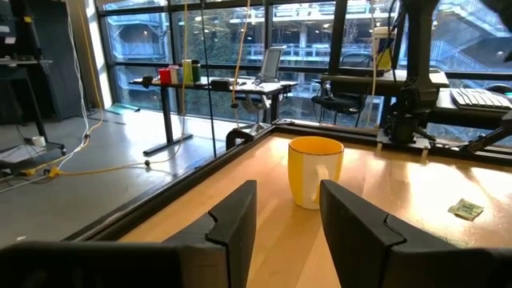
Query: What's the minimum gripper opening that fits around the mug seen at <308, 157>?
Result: Approximately 8.0 cm
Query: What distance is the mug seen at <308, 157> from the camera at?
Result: Approximately 37.8 cm
